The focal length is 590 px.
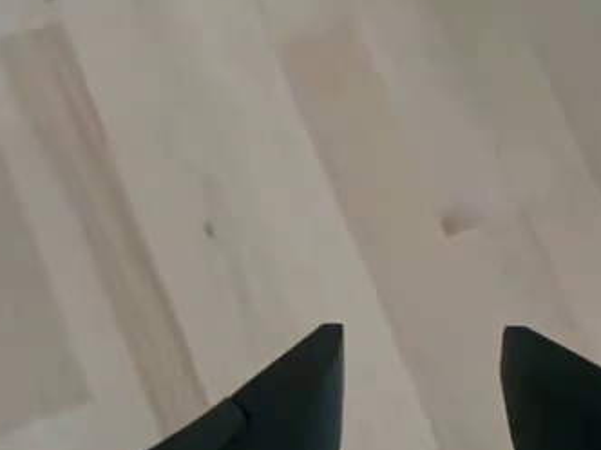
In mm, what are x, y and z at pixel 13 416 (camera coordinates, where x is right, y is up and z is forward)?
(-123, -84, 267)

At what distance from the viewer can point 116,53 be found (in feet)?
1.004

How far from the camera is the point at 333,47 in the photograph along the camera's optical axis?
314mm

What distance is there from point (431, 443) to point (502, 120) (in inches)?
6.82

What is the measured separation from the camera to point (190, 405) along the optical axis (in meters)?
0.271

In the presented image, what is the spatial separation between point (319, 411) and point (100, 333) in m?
0.221

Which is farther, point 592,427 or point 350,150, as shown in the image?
point 350,150

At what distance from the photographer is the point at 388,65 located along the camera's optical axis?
1.029ft

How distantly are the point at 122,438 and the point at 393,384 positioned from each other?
125mm

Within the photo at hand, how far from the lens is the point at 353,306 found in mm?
285

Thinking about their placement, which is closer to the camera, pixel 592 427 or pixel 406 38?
pixel 592 427

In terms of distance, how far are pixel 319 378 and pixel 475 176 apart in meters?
0.245

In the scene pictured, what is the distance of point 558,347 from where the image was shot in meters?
0.089

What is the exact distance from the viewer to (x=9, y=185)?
289mm

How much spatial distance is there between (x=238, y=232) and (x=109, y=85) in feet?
0.313

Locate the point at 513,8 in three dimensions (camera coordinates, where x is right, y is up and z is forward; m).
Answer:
(0.121, 0.124, 0.326)

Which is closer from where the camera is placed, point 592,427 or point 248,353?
point 592,427

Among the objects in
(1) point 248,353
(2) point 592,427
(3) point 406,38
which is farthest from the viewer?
(3) point 406,38

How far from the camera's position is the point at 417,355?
0.281 metres

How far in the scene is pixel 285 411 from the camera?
0.232ft

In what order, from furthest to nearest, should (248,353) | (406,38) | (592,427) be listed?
(406,38)
(248,353)
(592,427)

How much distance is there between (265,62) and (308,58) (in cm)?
2.2

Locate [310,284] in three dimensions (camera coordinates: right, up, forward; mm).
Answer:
(6, -29, 286)
